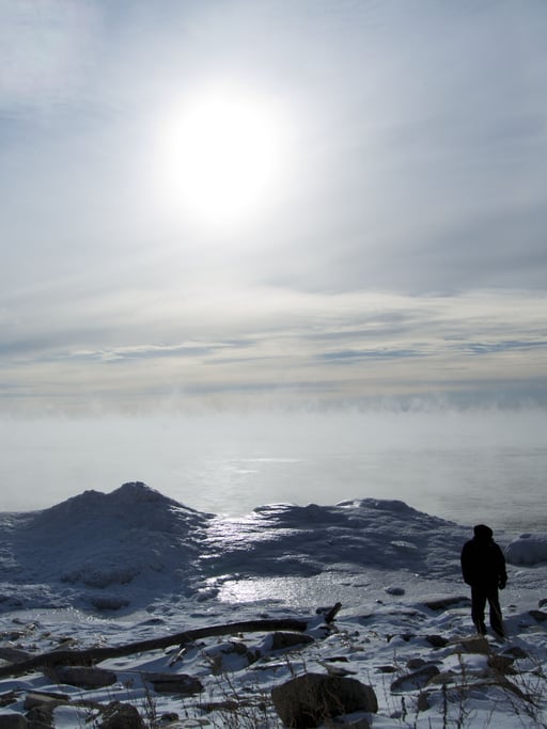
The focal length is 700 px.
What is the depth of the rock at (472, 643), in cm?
709.0
